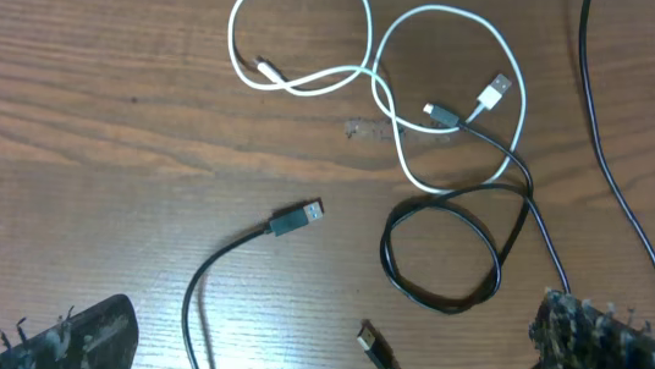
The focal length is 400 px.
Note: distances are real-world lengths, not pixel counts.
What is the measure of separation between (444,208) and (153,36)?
25.9 cm

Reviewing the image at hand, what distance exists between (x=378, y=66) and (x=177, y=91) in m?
0.15

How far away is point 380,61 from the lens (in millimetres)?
307

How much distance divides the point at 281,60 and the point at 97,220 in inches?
7.35

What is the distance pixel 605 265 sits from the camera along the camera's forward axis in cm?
30.5

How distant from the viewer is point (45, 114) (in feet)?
0.99

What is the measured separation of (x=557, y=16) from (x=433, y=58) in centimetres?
10.4

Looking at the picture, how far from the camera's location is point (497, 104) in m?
0.31

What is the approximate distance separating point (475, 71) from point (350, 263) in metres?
0.18

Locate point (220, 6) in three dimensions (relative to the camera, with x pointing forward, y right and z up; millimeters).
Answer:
(307, -82, 136)

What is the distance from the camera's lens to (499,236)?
305 mm

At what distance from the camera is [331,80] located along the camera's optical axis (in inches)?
12.06

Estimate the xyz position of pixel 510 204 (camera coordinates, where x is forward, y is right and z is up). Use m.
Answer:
(0.306, 0.142, -0.016)

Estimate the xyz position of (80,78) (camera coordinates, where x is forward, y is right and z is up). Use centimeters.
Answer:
(30.4, -18.9, 8.1)

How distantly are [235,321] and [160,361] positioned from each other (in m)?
0.07

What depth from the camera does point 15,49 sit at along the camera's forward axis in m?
0.30

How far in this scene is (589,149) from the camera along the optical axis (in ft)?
1.01

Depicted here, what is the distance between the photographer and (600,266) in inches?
12.02
